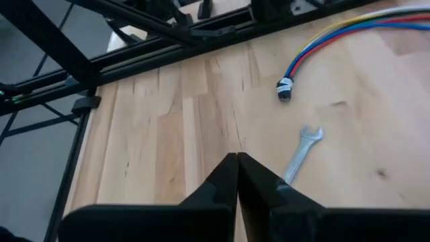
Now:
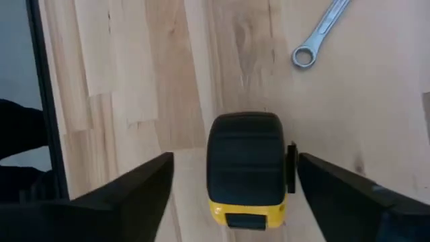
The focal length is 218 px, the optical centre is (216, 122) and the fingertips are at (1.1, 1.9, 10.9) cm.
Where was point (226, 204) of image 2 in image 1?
out of view
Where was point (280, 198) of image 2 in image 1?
out of view
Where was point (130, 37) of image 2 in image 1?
[140, 181]
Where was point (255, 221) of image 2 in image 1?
out of view
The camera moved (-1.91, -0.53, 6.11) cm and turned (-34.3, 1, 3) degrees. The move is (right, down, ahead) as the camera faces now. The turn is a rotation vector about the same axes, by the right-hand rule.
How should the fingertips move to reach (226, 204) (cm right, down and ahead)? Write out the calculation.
Same point in image 1: out of view, so can't triangulate
Estimated depth ≈ 12.8 cm
Right of the camera = (x − centre x) × depth ÷ focal length = (226 − 216) × 12.8 ÷ 218 = 0.6 cm
Down from the camera = (y − centre y) × depth ÷ focal length = (204 − 122) × 12.8 ÷ 218 = 4.8 cm
Offset = (right, down, depth) − fingertips = (0.6, 4.8, 12.8) − (1.1, 1.9, 10.9) = (-0.5, 2.9, 1.9) cm
Between the fingers? no
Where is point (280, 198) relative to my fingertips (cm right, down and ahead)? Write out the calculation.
Same point in image 1: out of view, so can't triangulate
Estimated depth ≈ 12.3 cm
Right of the camera = (x − centre x) × depth ÷ focal length = (280 − 216) × 12.3 ÷ 218 = 3.6 cm
Down from the camera = (y − centre y) × depth ÷ focal length = (198 − 122) × 12.3 ÷ 218 = 4.3 cm
Offset = (right, down, depth) − fingertips = (3.6, 4.3, 12.3) − (1.1, 1.9, 10.9) = (2.5, 2.4, 1.4) cm
Between the fingers? no
